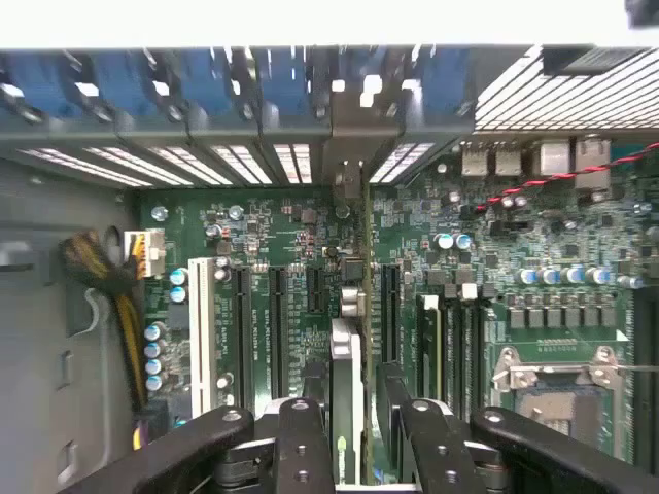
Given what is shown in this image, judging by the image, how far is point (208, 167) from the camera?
16.3 cm

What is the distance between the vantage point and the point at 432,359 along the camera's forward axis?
0.711ft

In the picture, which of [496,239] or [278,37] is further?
[496,239]

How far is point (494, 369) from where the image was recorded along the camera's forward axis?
22.8 cm

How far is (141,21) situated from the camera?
0.072 m

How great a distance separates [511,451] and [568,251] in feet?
0.570

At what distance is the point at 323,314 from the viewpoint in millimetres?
226

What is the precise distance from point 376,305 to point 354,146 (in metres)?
0.113

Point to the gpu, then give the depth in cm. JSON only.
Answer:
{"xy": [349, 350], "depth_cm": 13.9}

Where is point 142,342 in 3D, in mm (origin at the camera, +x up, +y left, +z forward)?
(-49, 101, 218)

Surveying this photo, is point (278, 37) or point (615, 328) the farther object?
point (615, 328)

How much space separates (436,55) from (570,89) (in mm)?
73

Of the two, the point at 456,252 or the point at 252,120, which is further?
the point at 456,252

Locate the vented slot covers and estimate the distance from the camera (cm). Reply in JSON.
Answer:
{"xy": [288, 161], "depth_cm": 15.5}

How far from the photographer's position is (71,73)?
0.105 meters

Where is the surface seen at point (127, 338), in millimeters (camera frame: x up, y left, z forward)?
(-45, 104, 209)

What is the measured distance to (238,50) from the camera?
110 millimetres

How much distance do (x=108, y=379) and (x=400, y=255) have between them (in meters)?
0.163

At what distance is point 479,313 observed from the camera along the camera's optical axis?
0.225m
